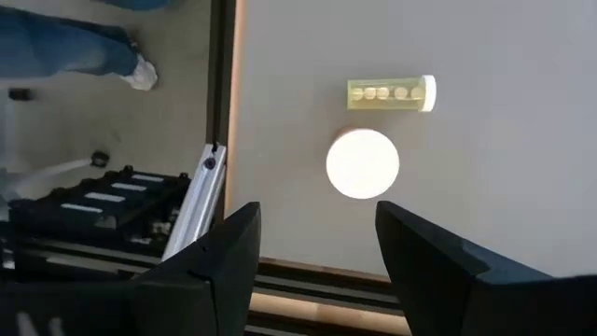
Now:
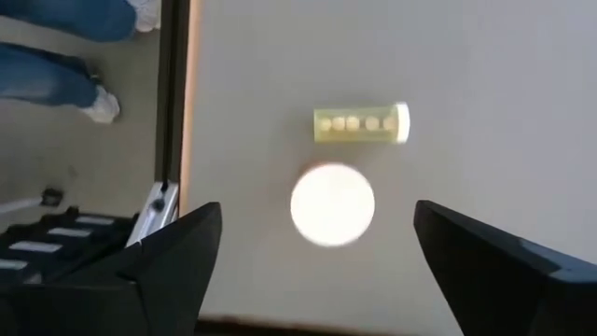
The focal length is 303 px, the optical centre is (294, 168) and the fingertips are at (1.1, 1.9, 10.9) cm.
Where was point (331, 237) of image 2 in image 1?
[360, 193]
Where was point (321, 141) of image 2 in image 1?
[353, 109]
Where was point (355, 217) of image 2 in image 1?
[382, 175]
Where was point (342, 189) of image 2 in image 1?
[371, 151]
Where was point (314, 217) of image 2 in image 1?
[347, 175]
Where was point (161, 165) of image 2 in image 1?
[211, 129]
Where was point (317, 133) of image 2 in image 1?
[350, 102]
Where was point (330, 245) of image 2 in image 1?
[358, 199]
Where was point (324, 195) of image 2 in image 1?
[356, 155]
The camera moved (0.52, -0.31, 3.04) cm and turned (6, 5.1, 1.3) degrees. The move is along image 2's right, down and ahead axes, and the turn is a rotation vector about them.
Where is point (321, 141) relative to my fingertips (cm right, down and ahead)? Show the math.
Same point in image 1: (353, 109)
Lens distortion: small
Without the rotation = (353, 109) rotated by (-6, -5.1, -1.3) degrees = (324, 141)
Parallax in x = 324 - 321 = 3 px, too small to triangulate
Estimated depth ~ 21.2 cm
Right of the camera = (x - centre x) * depth / focal length = (321 - 294) * 21.2 / 303 = 1.9 cm
Down from the camera = (y - centre y) * depth / focal length = (141 - 168) * 21.2 / 303 = -1.9 cm
From the fingertips = (right, down, depth) - fingertips = (1.9, -1.9, 21.2) - (1.1, 1.9, 10.9) = (0.8, -3.8, 10.3) cm
Would closing now pinch that exact spot? no
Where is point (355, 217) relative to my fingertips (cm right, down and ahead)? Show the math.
Same point in image 1: (382, 175)
Lens distortion: small
Without the rotation = (382, 175) rotated by (-6, -5.1, -1.3) degrees = (354, 205)
Parallax in y = 205 - 217 = -12 px
Pixels from centre = 205 - 168 = 37 px
Depth = (focal length * move down - pixels from centre * move ahead) / parallax = (303 * (-0.31) - 37 * 3.04) / (-12) = (-93.93 - 112.48) / (-12) = -206.41 / (-12) = 17.2 cm
Right of the camera = (x - centre x) * depth / focal length = (355 - 294) * 17.2 / 303 = 3.5 cm
Down from the camera = (y - centre y) * depth / focal length = (217 - 168) * 17.2 / 303 = 2.8 cm
From the fingertips = (right, down, depth) - fingertips = (3.5, 2.8, 17.2) - (1.1, 1.9, 10.9) = (2.4, 0.9, 6.3) cm
Would closing now pinch that exact spot? no
